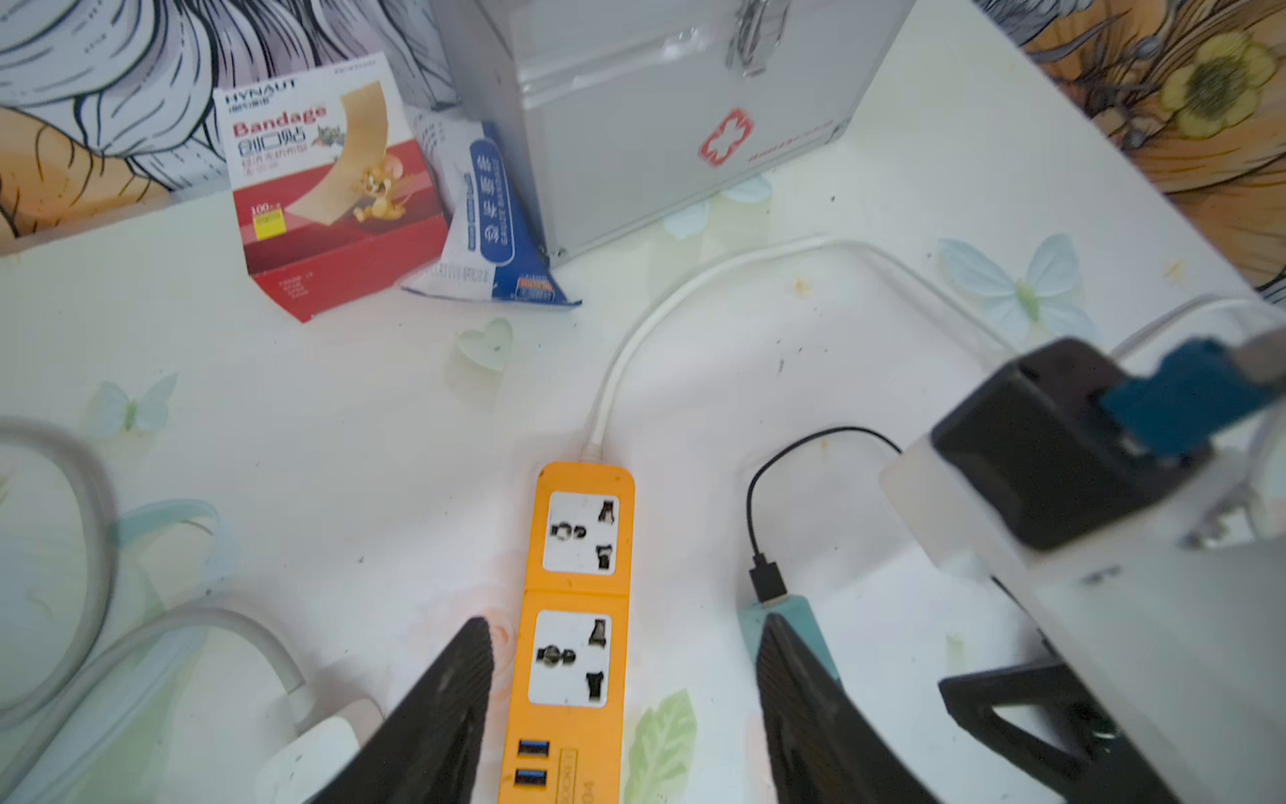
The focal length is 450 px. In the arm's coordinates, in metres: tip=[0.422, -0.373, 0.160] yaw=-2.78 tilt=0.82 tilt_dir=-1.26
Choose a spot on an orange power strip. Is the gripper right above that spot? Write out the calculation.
Orange power strip: pixel (573, 629)
Where the gripper would land: (615, 601)
Gap right in the picture ≈ -0.019 m
Gap up in the picture ≈ -0.011 m
Picture right, in the arm's axes = (cos(yaw), sin(yaw)) = (cos(-2.78), sin(-2.78)) = (-0.935, -0.354)
Picture up, in the arm's axes = (-sin(yaw), cos(yaw)) = (0.354, -0.935)
Move = gap right · picture right + gap up · picture up = -0.019 · (-0.935, -0.354) + (-0.011) · (0.354, -0.935) = (0.014, 0.017) m
Goal = tip + move = (0.422, -0.373) + (0.014, 0.017) = (0.436, -0.356) m
Distance to move = √(0.014² + 0.017²) = 0.022 m
Lined up (within 0.02 m)? 0.022 ≥ 0.02, so no
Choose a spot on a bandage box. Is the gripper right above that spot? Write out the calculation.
Bandage box: pixel (341, 224)
Where the gripper would land: (615, 601)
Gap right in the picture ≈ -0.151 m
Gap up in the picture ≈ 0.179 m
Picture right, in the arm's axes = (cos(yaw), sin(yaw)) = (cos(-2.78), sin(-2.78)) = (-0.935, -0.354)
Picture up, in the arm's axes = (-sin(yaw), cos(yaw)) = (0.354, -0.935)
Move = gap right · picture right + gap up · picture up = -0.151 · (-0.935, -0.354) + 0.179 · (0.354, -0.935) = (0.205, -0.114) m
Goal = tip + move = (0.422, -0.373) + (0.205, -0.114) = (0.627, -0.487) m
Distance to move = √(0.205² + (-0.114)²) = 0.235 m
Lined up (within 0.02 m)? 0.235 ≥ 0.02, so no
